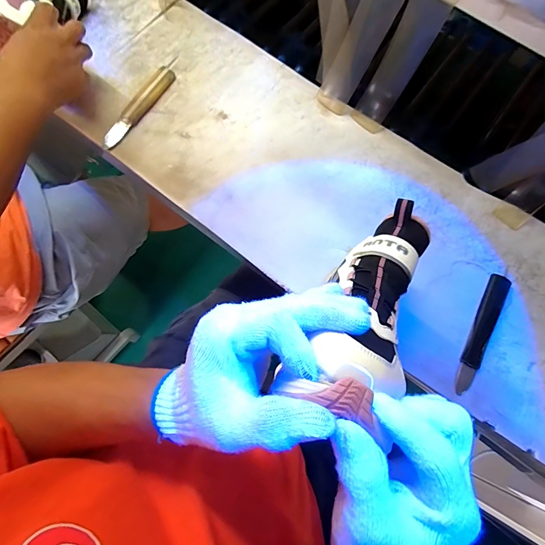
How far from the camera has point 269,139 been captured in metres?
0.537

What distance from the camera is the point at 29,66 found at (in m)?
0.422

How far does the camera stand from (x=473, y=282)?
0.476 m

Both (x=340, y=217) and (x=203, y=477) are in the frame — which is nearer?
(x=203, y=477)

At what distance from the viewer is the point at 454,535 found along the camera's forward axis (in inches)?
7.97

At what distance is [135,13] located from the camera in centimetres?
60.2

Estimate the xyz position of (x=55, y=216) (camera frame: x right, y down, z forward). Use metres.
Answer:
(-0.404, -0.105, 0.658)

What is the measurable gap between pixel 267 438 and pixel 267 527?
200mm

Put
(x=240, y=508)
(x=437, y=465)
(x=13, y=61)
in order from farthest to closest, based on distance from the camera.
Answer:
1. (x=13, y=61)
2. (x=240, y=508)
3. (x=437, y=465)

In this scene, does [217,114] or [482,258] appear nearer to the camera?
[482,258]

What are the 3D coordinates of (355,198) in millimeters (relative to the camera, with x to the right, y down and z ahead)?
(123, -109, 508)

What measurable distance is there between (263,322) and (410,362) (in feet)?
0.990

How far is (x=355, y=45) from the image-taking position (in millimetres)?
465

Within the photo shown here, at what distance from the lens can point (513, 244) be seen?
0.487 meters

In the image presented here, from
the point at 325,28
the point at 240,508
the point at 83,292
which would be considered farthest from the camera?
the point at 83,292

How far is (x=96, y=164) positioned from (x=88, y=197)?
75.0cm

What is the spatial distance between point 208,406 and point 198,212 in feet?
1.084

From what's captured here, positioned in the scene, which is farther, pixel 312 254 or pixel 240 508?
pixel 312 254

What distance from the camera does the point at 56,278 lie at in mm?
655

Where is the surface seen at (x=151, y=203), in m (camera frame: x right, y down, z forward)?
(-0.292, -0.166, 0.846)

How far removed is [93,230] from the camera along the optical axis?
2.323 ft

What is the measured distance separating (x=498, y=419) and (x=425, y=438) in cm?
30.9

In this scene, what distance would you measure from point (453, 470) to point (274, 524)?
220mm
